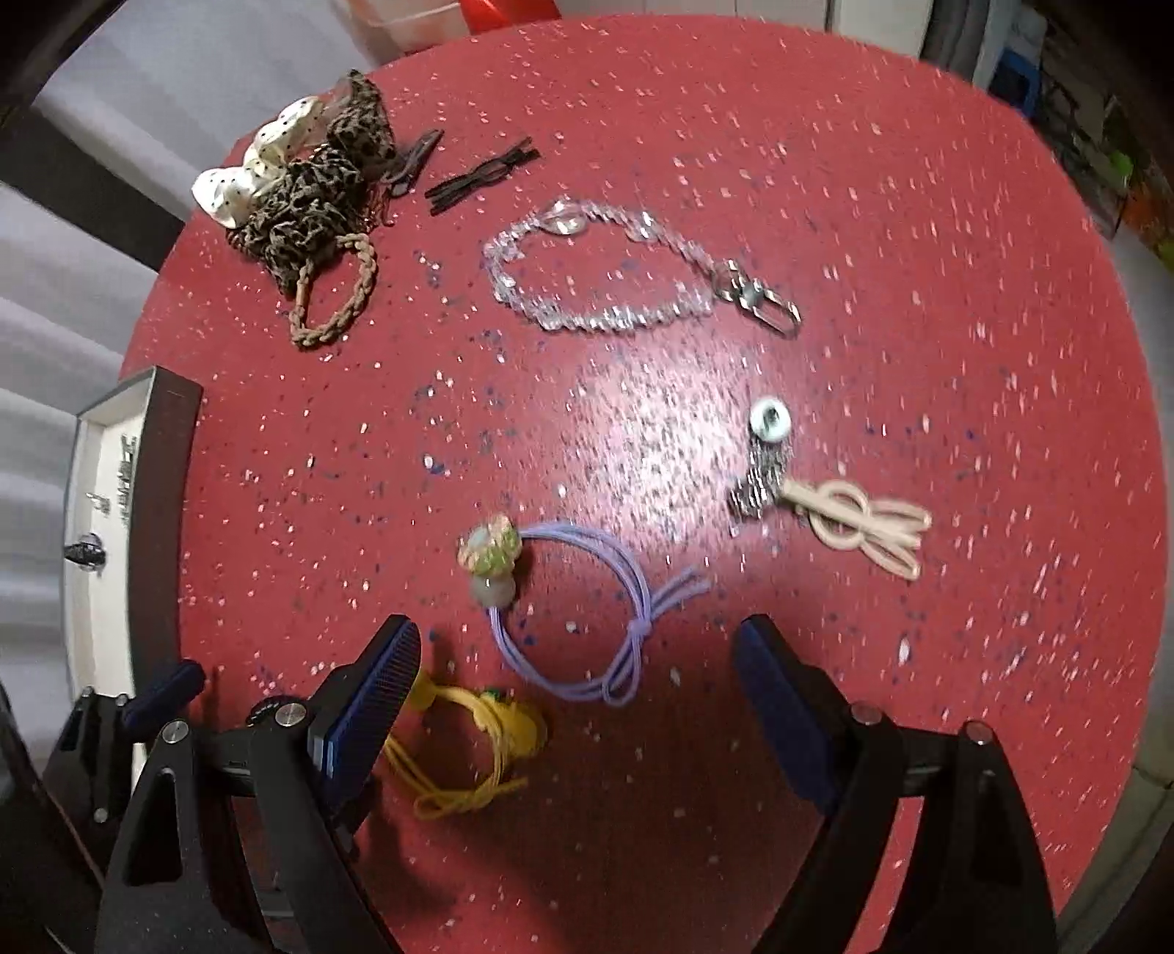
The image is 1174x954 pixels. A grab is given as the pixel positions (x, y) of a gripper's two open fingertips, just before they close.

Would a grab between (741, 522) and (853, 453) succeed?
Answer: Yes

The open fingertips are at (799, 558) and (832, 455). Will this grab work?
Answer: Yes

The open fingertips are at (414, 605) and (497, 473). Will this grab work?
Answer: No

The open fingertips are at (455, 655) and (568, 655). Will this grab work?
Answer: No

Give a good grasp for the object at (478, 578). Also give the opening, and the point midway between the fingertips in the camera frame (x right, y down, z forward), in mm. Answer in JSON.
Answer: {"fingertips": [[457, 638], [538, 497]], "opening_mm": 49, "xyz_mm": [-23, 21, 128]}

